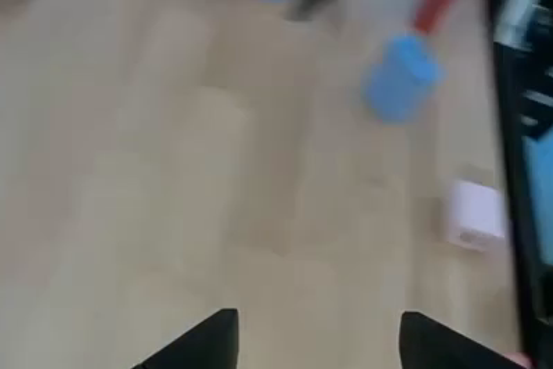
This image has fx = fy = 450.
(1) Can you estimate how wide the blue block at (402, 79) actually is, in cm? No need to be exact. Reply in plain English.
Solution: Probably around 5 centimeters.
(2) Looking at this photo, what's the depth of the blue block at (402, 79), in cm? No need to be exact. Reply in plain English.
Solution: Roughly 35 centimeters from the viewpoint.
